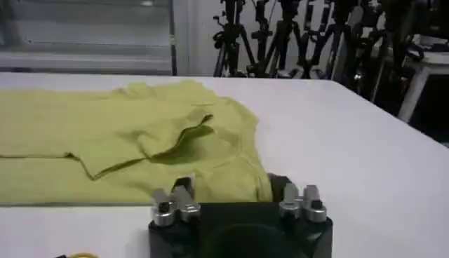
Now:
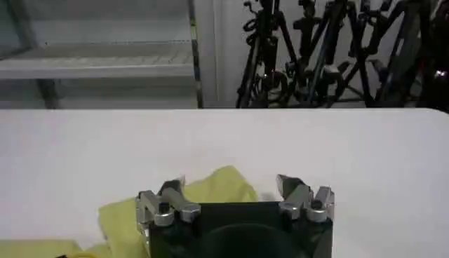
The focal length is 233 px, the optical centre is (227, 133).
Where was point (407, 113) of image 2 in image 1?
[314, 83]
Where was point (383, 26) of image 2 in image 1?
[321, 42]
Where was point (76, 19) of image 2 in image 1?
[62, 21]
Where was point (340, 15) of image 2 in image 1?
[287, 30]
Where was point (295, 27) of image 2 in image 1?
[252, 37]
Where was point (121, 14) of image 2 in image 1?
[105, 19]
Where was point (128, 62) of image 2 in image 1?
[113, 58]
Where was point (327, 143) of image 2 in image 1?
[260, 91]
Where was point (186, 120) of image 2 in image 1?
[169, 81]
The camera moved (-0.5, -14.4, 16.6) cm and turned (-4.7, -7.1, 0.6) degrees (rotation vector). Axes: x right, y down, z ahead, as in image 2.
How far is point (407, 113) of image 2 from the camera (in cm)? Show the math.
Same point in image 1: (314, 83)
Lens distortion: small
Without the rotation = (314, 83) rotated by (4.7, 7.1, -0.6) degrees = (350, 58)
Parallax in x = 350 − 407 = -57 px
Pixels from centre = 350 − 227 = 123 px
Depth = (focal length × move right − pixels from centre × move ahead) ÷ parallax = (233 × (-0.5) − 123 × 16.6) ÷ (-57) = (-116.5 − 2041.8) ÷ (-57) = -2158.3 ÷ (-57) = 37.9 cm
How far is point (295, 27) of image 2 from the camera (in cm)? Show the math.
Same point in image 1: (252, 37)
Lens distortion: small
Without the rotation = (252, 37) rotated by (4.7, 7.1, -0.6) degrees = (282, 11)
Parallax in y = 11 − 27 = -16 px
Pixels from centre = 11 − 133 = -122 px
Depth = (focal length × move down − pixels from centre × move ahead) ÷ parallax = (233 × (-14.4) − (-122) × 16.6) ÷ (-16) = (-3355.2 − (-2025.2)) ÷ (-16) = -1330 ÷ (-16) = 83.1 cm
